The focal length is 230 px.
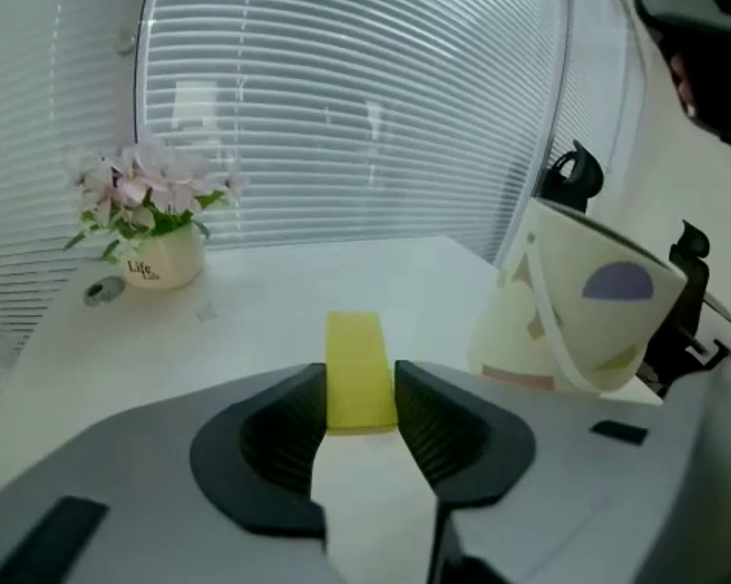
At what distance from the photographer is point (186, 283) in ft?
0.953

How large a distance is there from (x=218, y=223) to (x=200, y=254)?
0.072 metres

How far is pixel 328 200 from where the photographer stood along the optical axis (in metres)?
0.426

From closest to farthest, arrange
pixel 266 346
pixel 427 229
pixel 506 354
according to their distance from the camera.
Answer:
pixel 506 354, pixel 266 346, pixel 427 229

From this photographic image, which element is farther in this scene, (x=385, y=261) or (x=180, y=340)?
(x=385, y=261)

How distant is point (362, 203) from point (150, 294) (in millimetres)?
412

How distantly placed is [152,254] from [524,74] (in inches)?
37.63

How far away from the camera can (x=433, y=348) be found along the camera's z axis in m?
0.290

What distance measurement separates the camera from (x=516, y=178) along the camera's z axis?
2.175 ft

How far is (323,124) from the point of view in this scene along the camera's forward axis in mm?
337

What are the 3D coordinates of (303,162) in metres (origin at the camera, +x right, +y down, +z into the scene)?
(-0.110, -0.226, 0.363)

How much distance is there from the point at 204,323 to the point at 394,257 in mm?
360

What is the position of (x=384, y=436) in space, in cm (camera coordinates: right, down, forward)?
(1.7, 13.0, 19.6)

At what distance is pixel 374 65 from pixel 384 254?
37.1 centimetres

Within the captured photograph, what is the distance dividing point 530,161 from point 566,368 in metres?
0.831

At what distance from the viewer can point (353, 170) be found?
1.354 feet

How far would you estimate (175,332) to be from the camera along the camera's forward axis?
0.757 ft

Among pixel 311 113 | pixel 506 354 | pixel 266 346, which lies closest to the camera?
pixel 506 354

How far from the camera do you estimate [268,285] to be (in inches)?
13.17

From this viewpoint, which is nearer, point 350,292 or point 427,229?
point 350,292

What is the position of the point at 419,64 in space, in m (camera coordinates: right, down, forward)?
(0.112, -0.448, 0.326)

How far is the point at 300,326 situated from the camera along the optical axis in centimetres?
28.3

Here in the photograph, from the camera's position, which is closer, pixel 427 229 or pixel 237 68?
pixel 237 68
